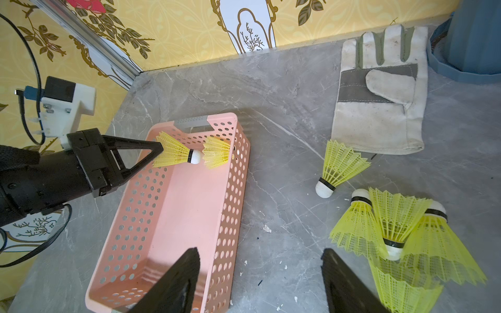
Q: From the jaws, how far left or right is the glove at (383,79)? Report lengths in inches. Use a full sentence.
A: Seen from the wrist camera, the glove at (383,79) is offset from the fingertips by 9.0in to the right.
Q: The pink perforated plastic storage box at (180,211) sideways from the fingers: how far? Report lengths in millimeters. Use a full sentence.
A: The lateral move that lines the hand up with the pink perforated plastic storage box at (180,211) is 159mm to the left.
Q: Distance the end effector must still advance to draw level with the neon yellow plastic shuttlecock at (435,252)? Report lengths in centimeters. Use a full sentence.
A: Along the tool axis, the neon yellow plastic shuttlecock at (435,252) sits beyond the tool tip by 6.1cm.
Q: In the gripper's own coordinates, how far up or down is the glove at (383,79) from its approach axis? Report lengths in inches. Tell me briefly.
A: It's 2.5in up in the gripper's frame.
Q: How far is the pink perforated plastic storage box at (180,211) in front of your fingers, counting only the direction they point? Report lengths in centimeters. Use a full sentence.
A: For the fingertips to be even with the pink perforated plastic storage box at (180,211), the arm must advance 21.7cm.
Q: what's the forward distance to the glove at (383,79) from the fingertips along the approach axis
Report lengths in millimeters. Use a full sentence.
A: Depth-wise, along the approach, the glove at (383,79) lies in front of the fingers by 283mm.
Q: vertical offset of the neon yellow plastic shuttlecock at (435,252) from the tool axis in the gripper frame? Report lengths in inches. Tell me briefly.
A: The gripper should go 3.0in down.
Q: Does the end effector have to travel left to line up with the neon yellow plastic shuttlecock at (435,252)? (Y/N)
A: N.
